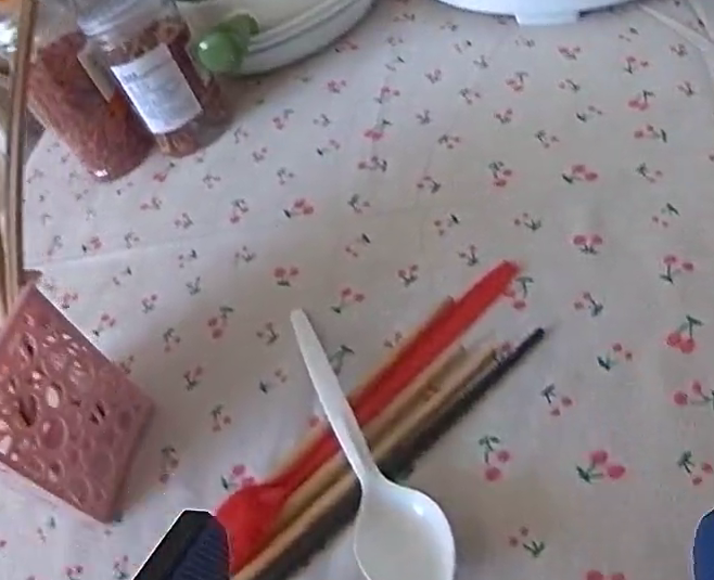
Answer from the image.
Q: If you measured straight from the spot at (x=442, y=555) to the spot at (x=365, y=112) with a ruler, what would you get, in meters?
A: 0.272
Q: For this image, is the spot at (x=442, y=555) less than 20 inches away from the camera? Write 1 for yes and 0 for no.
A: 1
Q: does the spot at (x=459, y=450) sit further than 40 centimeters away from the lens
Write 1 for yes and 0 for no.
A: 0
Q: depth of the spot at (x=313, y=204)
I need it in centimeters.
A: 36.8
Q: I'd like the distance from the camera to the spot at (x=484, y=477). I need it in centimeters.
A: 24.2
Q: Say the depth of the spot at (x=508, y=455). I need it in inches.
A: 9.6
